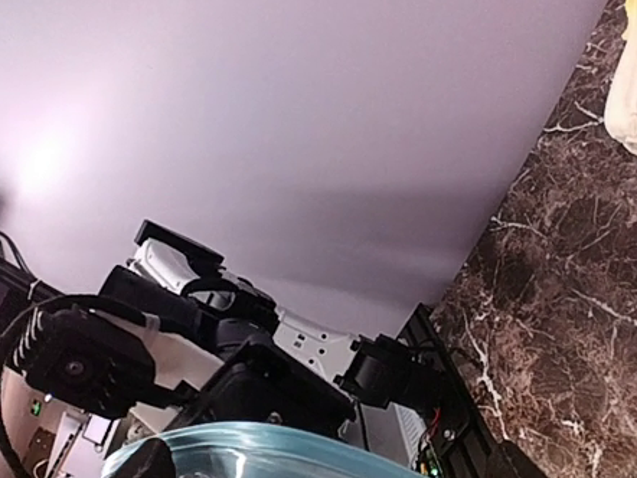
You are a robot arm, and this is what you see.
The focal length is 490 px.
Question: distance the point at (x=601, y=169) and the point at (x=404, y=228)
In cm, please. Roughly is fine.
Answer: 33

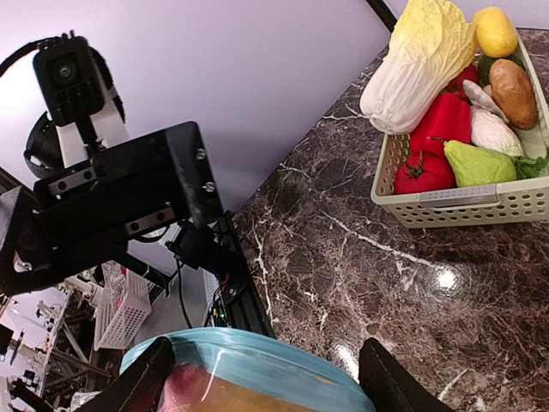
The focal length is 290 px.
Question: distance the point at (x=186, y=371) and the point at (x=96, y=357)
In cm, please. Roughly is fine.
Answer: 402

